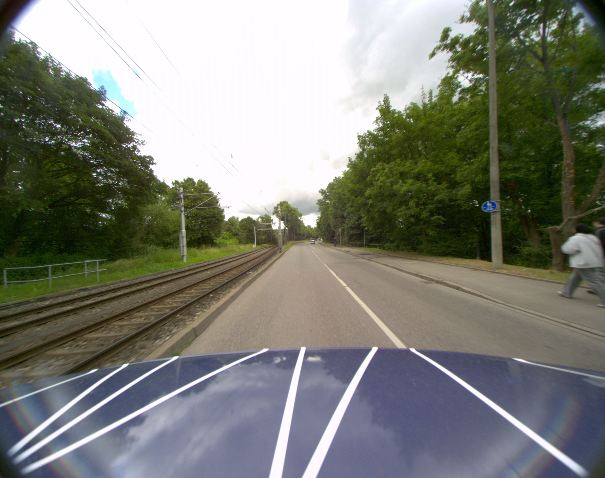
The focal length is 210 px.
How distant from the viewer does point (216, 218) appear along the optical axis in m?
37.7

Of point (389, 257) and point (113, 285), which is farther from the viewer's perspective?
point (389, 257)

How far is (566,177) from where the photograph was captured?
8370mm

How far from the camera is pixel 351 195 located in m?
17.6

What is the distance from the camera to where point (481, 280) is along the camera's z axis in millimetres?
7643

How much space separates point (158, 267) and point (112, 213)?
20.9ft

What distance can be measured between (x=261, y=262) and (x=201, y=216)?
19536mm

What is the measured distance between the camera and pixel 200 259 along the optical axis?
2227cm

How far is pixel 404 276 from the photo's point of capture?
9.67 m

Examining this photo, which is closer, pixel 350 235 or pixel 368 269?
pixel 368 269

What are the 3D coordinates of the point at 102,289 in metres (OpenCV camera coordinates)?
(-9.08, 2.19, 9.58)

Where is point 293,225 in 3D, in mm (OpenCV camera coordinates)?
(-3264, -5242, 71141)

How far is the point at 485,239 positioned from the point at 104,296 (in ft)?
89.8

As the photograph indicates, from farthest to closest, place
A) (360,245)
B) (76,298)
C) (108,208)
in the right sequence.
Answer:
(360,245) > (108,208) > (76,298)

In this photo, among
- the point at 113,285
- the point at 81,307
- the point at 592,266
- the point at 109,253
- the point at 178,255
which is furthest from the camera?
the point at 178,255

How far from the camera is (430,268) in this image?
10744 millimetres

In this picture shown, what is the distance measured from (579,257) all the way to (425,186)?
9411 millimetres

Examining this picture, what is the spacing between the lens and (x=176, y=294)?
804cm

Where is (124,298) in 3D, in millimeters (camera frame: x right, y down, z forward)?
(-6526, 2093, 7731)

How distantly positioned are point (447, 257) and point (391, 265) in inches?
163

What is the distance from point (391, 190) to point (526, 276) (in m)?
8.43

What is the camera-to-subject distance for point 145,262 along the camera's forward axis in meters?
16.0

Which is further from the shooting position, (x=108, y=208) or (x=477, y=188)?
(x=108, y=208)
